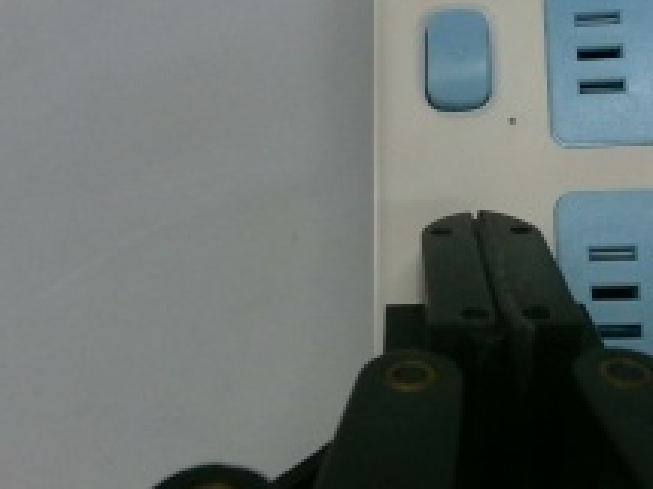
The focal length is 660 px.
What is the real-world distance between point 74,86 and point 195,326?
67 millimetres

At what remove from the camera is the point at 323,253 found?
147mm

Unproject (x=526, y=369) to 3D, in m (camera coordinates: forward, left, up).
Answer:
(0.071, -0.022, -0.014)

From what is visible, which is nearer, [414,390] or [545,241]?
[414,390]

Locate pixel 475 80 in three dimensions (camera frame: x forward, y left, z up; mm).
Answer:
(112, -26, 29)

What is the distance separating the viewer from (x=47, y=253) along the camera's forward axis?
6.42 inches

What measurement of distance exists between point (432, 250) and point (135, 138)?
0.10 meters

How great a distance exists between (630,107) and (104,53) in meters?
0.12

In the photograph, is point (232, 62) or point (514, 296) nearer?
point (514, 296)

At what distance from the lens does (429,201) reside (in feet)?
0.37

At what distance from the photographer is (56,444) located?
15.5 centimetres

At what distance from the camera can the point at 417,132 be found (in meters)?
0.12

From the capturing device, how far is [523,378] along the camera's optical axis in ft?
0.24

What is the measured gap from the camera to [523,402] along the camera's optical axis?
73 millimetres

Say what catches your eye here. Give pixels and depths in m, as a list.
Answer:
- white power strip [569, 132]: 0.108 m

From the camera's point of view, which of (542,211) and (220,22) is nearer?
(542,211)

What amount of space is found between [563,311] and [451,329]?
13 mm

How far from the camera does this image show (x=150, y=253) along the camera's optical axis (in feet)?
0.51
